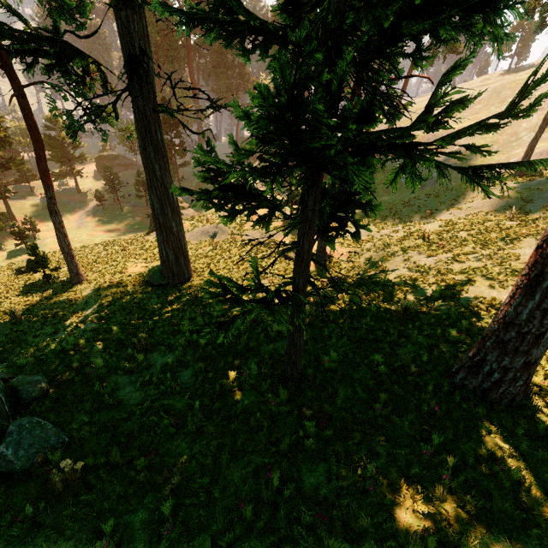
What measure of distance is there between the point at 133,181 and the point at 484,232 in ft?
198

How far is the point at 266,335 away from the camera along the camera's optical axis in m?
9.42

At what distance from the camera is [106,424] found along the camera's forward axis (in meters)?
6.71

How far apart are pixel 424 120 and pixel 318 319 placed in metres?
7.80

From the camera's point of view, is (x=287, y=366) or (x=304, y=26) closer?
(x=304, y=26)

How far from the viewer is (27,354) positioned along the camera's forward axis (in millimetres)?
10336

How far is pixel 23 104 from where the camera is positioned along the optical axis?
15.8 meters

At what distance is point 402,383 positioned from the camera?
6.60 meters

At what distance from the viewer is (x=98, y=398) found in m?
7.58

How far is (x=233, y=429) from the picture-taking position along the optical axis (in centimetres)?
599

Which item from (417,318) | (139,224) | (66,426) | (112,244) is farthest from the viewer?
(139,224)

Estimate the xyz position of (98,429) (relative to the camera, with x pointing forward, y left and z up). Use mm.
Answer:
(6637, 4262, -3764)

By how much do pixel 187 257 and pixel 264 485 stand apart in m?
15.9

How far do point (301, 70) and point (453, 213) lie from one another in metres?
24.2

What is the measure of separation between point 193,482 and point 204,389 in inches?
97.3

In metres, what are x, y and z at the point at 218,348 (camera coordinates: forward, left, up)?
(9.45, 1.90, -2.55)

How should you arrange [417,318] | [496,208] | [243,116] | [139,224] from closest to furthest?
[243,116]
[417,318]
[496,208]
[139,224]

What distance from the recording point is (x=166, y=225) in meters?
16.9

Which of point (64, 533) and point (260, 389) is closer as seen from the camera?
point (64, 533)

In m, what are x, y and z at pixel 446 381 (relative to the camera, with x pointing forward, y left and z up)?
(6.44, -4.05, -2.52)

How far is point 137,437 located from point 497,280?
43.8 ft

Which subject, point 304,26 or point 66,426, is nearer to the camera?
point 304,26

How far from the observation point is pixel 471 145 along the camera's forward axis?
320cm
